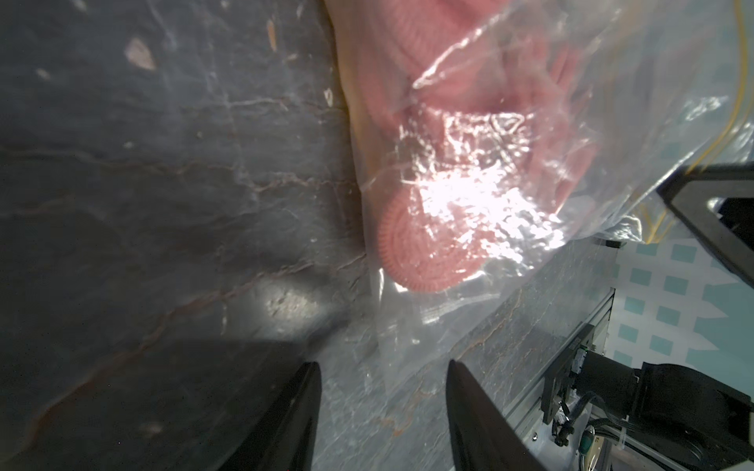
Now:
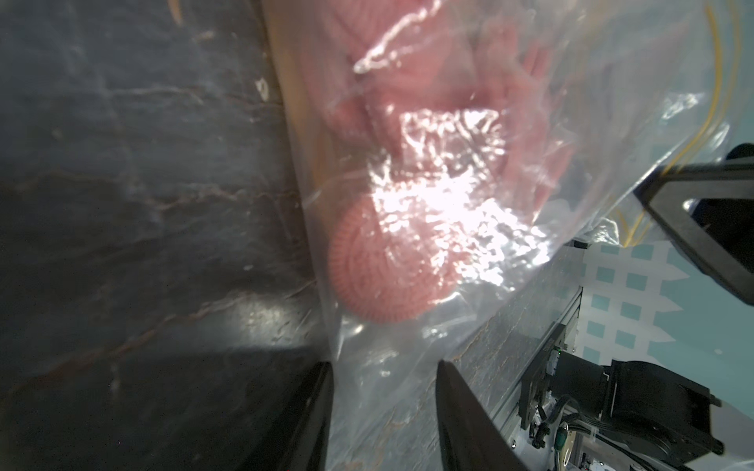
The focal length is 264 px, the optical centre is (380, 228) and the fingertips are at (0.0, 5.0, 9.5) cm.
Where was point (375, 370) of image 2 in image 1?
[408, 336]
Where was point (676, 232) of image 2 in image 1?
[699, 229]
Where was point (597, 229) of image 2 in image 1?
[619, 226]
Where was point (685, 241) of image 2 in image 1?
[708, 239]
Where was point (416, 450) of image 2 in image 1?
[440, 421]
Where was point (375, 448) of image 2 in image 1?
[405, 410]
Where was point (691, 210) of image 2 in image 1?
[716, 209]
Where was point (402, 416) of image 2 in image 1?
[429, 386]
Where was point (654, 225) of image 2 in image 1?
[677, 223]
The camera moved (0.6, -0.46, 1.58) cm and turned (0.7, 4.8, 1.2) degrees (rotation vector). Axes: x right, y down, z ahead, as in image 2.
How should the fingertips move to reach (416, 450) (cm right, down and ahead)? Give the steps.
Match in image 1: (440, 421)
Lens distortion: small
Without the rotation = (440, 421) rotated by (-0.7, -4.8, -1.2) degrees = (422, 422)
Disparity in y = 422 - 450 = -28 px
Pixels from centre = 422 - 228 = 194 px
Depth = (focal length · move down - pixels from centre · move ahead) / disparity = (264 · (-0.46) - 194 · 1.58) / (-28) = (-121.44 - 306.52) / (-28) = -427.96 / (-28) = 15.3 cm
Right of the camera ≈ 2.1 cm
Down from the camera ≈ 12.1 cm
From the fingertips = (right, down, depth) - fingertips = (2.1, 12.1, 15.3) - (0.0, 5.0, 9.5) = (2.1, 7.1, 5.8) cm
If I closed now, would that point be between the fingertips? no
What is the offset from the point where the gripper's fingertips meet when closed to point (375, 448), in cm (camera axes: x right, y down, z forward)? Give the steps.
Match in image 1: (405, 410)
Lens distortion: small
Without the rotation = (405, 410) rotated by (-0.7, -4.8, -1.2) degrees = (387, 414)
Disparity in y = 414 - 448 = -34 px
Pixels from centre = 414 - 228 = 186 px
Depth = (focal length · move down - pixels from centre · move ahead) / disparity = (264 · (-0.46) - 186 · 1.58) / (-34) = (-121.44 - 293.88) / (-34) = -415.32 / (-34) = 12.2 cm
Right of the camera ≈ -0.2 cm
Down from the camera ≈ 9.5 cm
From the fingertips = (right, down, depth) - fingertips = (-0.2, 9.5, 12.2) - (0.0, 5.0, 9.5) = (-0.2, 4.5, 2.7) cm
If I closed now, would that point be between the fingertips? no
